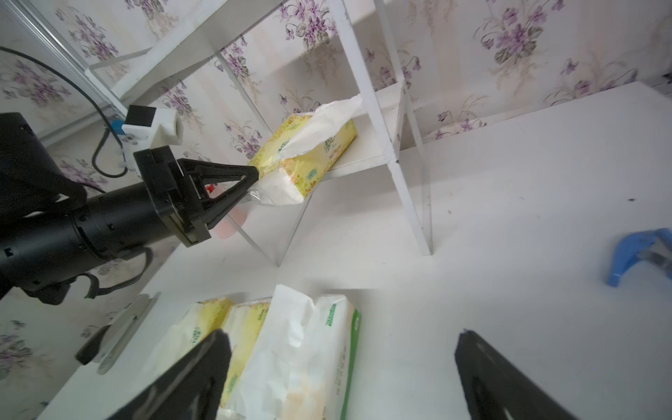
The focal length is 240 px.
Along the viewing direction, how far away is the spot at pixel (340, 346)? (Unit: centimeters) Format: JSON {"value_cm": 25.8}
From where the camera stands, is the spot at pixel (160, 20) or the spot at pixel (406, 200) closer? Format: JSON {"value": "spot at pixel (406, 200)"}
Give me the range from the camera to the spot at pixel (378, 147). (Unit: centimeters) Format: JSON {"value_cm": 26.3}
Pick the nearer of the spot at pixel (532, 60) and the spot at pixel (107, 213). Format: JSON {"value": "spot at pixel (107, 213)"}
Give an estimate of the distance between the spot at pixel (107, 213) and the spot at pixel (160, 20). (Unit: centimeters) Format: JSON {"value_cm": 55.7}
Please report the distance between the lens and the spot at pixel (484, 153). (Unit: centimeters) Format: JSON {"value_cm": 42.0}
